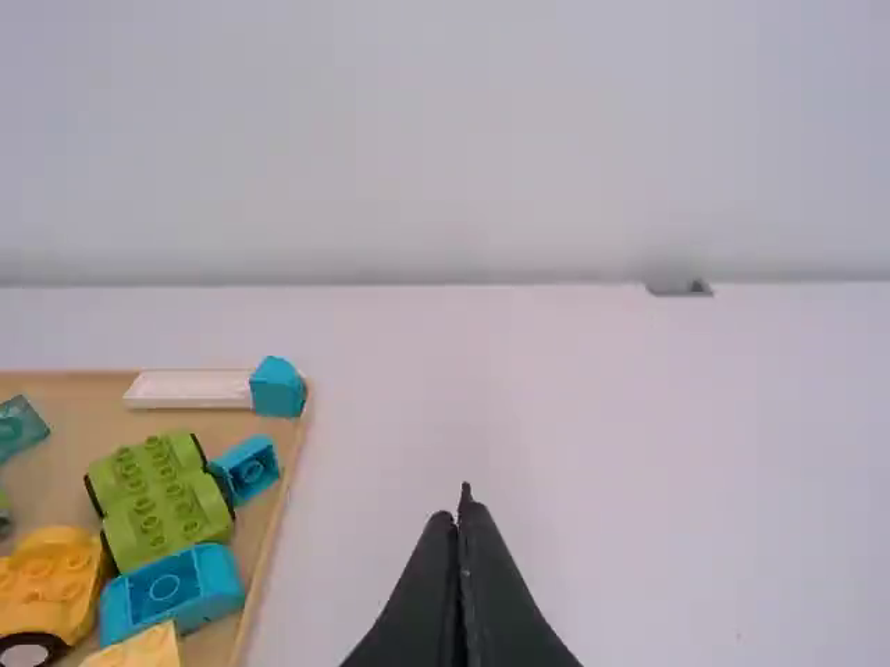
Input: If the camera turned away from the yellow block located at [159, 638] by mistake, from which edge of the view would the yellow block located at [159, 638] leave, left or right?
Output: Left.
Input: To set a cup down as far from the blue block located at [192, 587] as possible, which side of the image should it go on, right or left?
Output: Right.
